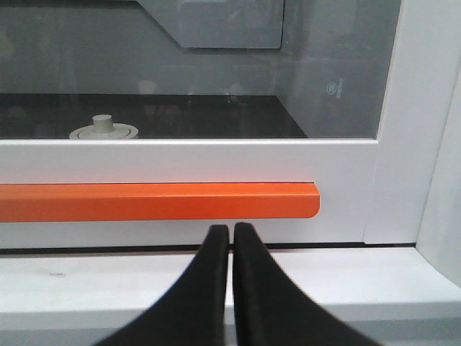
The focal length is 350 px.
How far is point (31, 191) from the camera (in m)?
0.295
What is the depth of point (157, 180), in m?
0.311
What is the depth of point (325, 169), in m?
0.317
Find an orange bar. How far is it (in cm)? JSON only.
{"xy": [47, 202], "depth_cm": 29.0}
